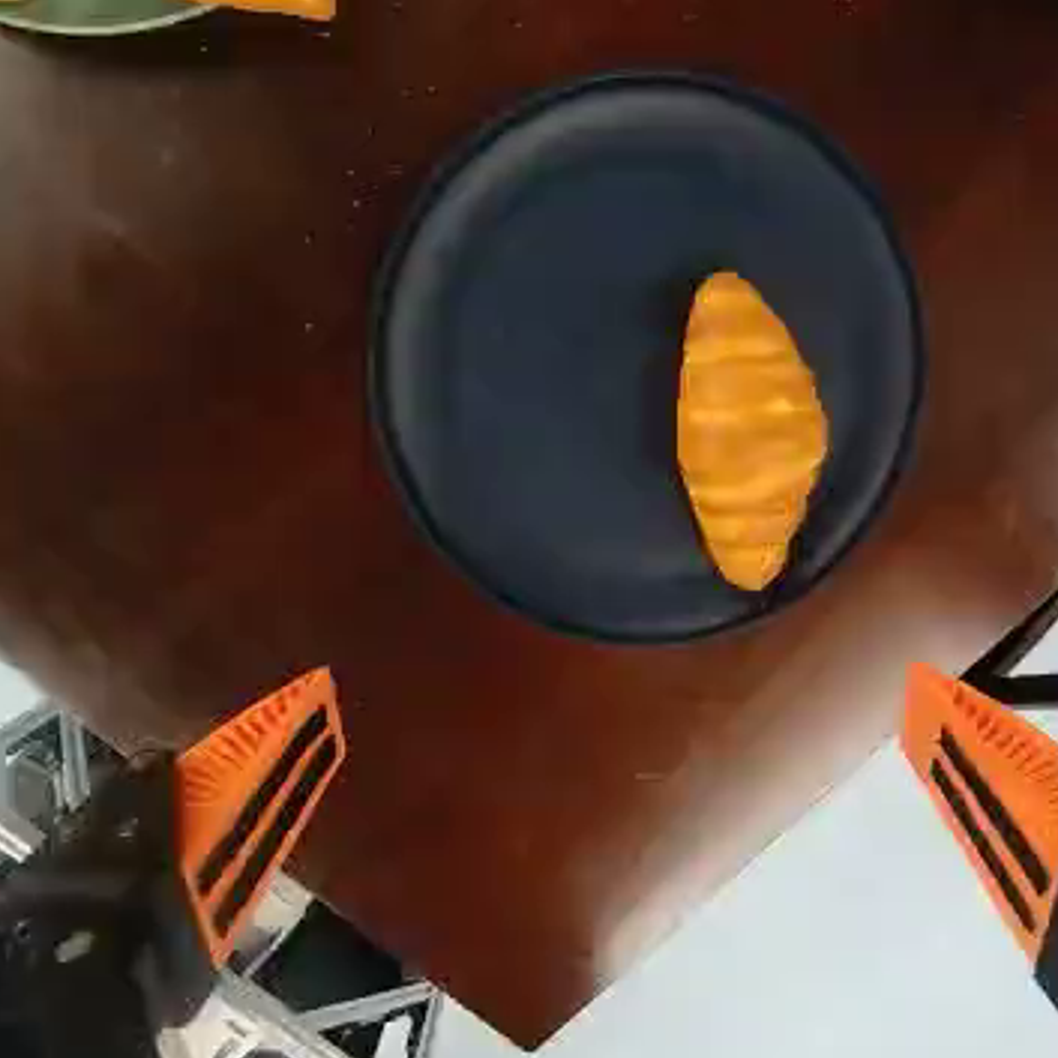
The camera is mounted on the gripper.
Compute the real length of the golden croissant.
Answer: Approximately 5.4 in
How far into the scene is the golden croissant, counting from the camera?
Answer: Approximately 12.2 in
Does the golden croissant fit in 1.2 in of space side to side? (yes/no)
Answer: No
What's the distance to the round dark plate from the camera position?
Answer: Approximately 13.7 in
